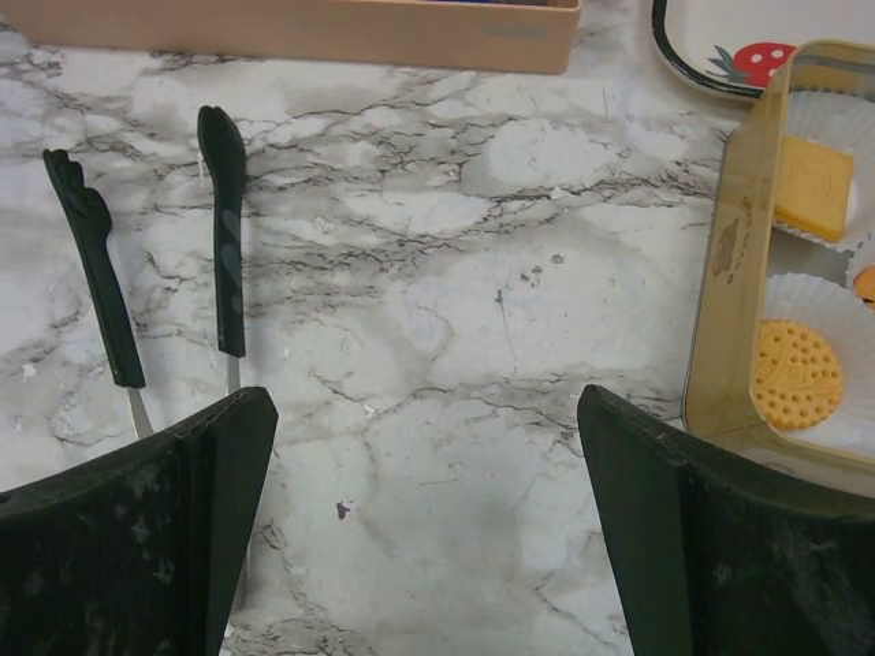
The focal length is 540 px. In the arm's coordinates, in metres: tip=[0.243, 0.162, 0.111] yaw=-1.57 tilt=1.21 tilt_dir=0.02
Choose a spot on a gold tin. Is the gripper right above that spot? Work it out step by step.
Gold tin: pixel (732, 260)
Going straight down, the gripper lands at: (441, 448)
Offset right in the image ≈ 0.128 m
Offset up in the image ≈ 0.073 m
Image right, in the arm's axes = (cos(yaw), sin(yaw)) = (cos(-1.57), sin(-1.57)) = (0.001, -1.000)
Image up, in the arm's axes = (-sin(yaw), cos(yaw)) = (1.000, 0.001)
Move = offset right · image right + offset up · image up = 0.128 · (0.001, -1.000) + 0.073 · (1.000, 0.001) = (0.073, -0.128) m
Target = tip + move = (0.243, 0.162) + (0.073, -0.128) = (0.316, 0.034) m
Length of the move = √(0.073² + (-0.128)²) = 0.147 m
Lined up (within 0.02 m)? 0.147 ≥ 0.02, so no
